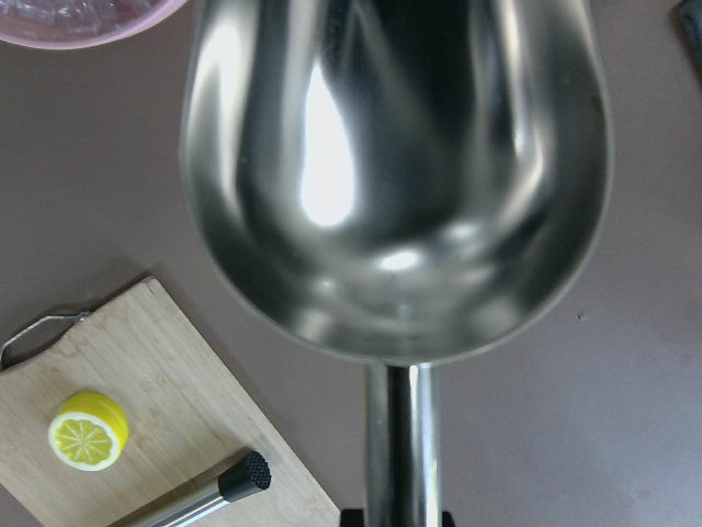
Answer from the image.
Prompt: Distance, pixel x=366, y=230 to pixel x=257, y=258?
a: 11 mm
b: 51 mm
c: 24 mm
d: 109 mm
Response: c

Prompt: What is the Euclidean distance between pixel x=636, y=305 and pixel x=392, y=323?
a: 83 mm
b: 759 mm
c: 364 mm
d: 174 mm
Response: c

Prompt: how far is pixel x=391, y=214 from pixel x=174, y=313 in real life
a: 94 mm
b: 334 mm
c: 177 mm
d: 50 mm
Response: b

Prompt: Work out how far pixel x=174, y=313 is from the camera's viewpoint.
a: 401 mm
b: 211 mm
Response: a

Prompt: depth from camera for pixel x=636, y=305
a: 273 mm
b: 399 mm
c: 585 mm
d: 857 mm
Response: b

